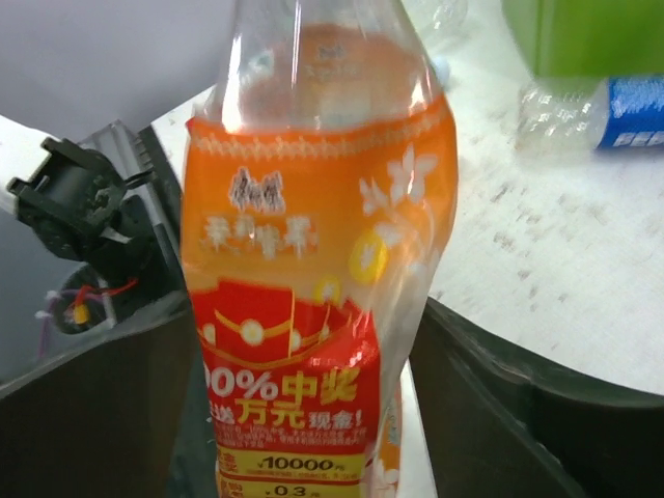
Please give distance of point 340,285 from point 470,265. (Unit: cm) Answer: ~31.7 cm
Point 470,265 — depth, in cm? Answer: That's 38.5 cm.
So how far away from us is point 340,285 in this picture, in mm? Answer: The depth is 89 mm.
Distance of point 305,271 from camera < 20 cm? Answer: Yes
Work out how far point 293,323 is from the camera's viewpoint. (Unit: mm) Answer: That's 87 mm.
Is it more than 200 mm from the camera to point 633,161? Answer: Yes
